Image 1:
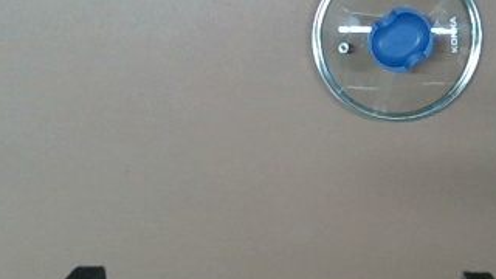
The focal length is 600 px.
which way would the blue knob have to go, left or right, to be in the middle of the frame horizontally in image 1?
left

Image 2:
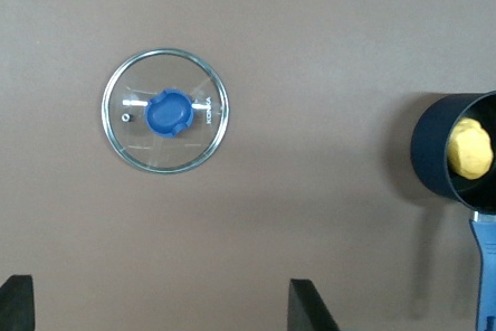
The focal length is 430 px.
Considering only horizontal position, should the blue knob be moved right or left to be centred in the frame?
right

